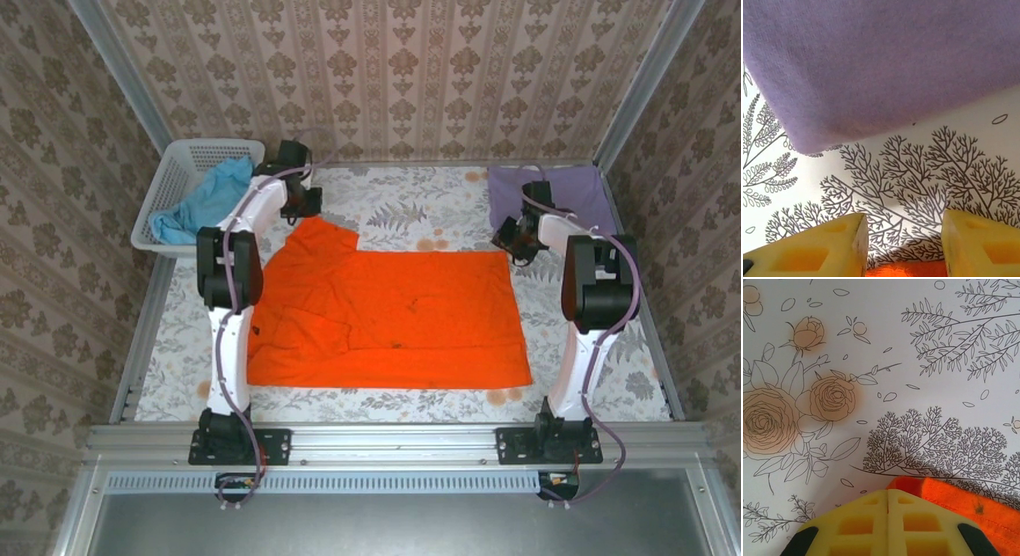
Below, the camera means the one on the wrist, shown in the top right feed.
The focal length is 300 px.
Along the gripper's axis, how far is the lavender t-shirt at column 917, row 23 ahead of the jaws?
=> roughly 0.2 inches
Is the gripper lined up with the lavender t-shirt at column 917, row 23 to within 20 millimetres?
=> nope
